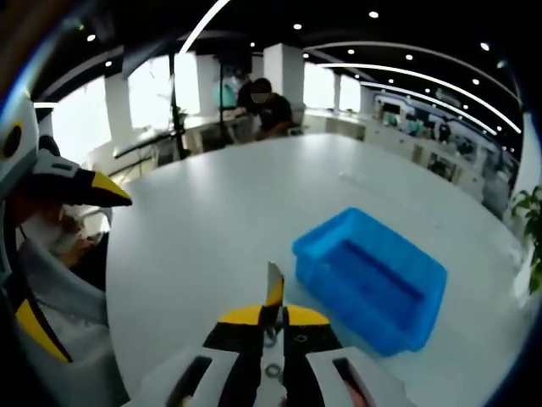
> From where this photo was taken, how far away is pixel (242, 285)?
19.7 centimeters
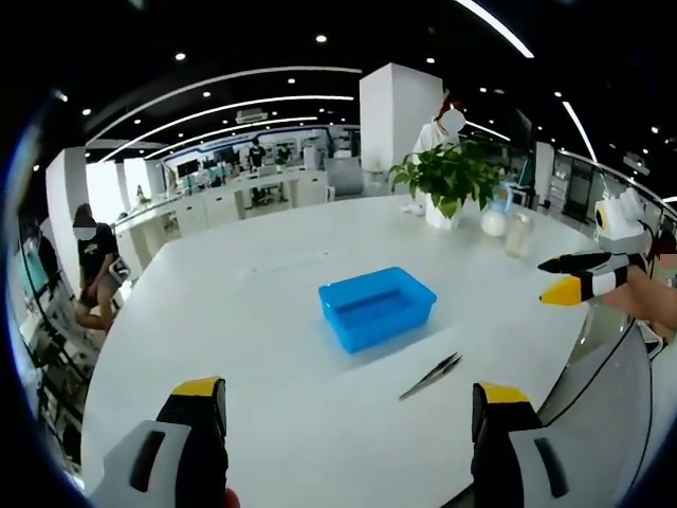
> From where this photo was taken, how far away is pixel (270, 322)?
38.2 centimeters
